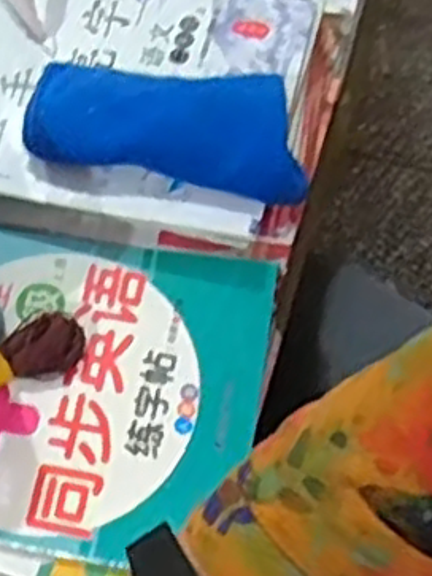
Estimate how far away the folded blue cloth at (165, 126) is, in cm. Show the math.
Edge pixels: (23, 144), (298, 160)
Real size: about 16.0 cm
Size in the image = sqrt((298 - 23)^2 + (160 - 144)^2) = 275 px
Focal length: about 950 px
Distance from the camera = focal length * real size / size in the image = 950 * 16.0 / 275 = 55.3 cm
